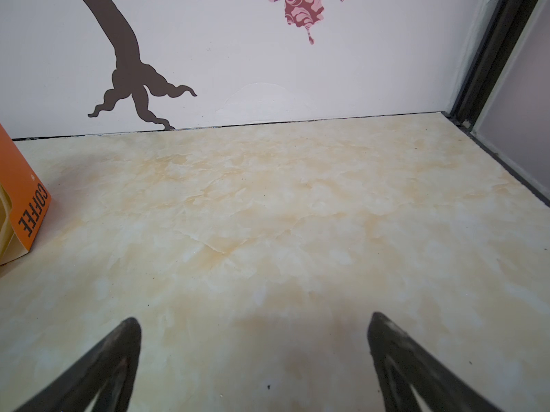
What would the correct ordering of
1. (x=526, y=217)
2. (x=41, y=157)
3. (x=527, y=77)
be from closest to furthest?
(x=526, y=217) < (x=527, y=77) < (x=41, y=157)

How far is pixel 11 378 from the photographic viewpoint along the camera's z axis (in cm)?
15.9

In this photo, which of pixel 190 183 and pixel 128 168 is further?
pixel 128 168

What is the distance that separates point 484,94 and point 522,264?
0.316 m

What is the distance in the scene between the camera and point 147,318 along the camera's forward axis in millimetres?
188

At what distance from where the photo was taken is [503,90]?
37.6 cm

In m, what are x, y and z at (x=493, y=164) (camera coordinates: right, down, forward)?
(0.259, -0.048, 0.302)

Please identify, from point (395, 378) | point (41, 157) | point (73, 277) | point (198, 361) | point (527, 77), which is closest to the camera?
point (395, 378)

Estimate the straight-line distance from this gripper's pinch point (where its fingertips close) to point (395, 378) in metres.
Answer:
0.053

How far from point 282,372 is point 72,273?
0.730 ft

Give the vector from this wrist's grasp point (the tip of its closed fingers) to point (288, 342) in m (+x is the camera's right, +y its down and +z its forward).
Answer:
(0.020, 0.047, 0.078)

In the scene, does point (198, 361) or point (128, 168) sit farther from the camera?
point (128, 168)

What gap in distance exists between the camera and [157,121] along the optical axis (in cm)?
47.0

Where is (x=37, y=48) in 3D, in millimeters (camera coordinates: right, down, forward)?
(-461, -286, 392)

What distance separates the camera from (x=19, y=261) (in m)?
0.231

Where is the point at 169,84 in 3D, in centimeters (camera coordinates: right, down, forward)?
(-21.1, -22.7, 43.3)

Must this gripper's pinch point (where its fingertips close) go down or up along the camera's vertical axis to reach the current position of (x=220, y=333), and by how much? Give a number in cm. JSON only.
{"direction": "down", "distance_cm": 4.6}

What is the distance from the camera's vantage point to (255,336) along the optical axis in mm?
177

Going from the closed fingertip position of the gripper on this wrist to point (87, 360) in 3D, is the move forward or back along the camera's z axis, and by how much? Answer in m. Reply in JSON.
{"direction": "back", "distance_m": 0.029}

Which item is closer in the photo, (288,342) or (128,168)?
(288,342)

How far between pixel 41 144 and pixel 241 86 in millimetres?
436

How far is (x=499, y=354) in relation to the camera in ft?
0.552

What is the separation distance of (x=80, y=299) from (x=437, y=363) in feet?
0.863

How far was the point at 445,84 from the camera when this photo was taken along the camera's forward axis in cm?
42.6

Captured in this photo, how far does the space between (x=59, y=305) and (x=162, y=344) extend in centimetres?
11.4

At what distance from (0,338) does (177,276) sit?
0.151 meters

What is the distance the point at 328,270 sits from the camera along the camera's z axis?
8.39 inches
